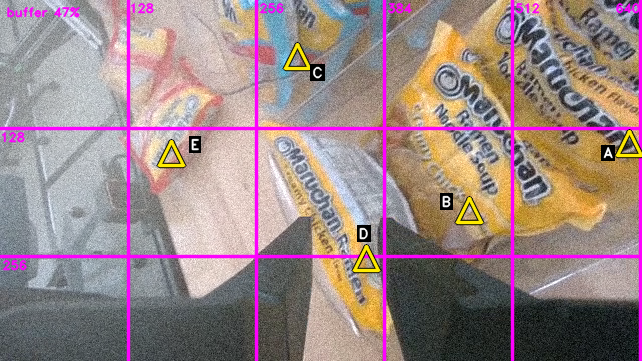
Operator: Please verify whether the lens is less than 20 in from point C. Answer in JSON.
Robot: {"answer": true}
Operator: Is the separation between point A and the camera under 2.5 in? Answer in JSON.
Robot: {"answer": false}
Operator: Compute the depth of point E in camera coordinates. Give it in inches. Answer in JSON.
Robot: {"answer_in": 15}
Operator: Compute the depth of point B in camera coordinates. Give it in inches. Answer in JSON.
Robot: {"answer_in": 8}
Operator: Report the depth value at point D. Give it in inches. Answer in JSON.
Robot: {"answer_in": 7}
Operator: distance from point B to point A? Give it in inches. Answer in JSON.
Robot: {"answer_in": 3}
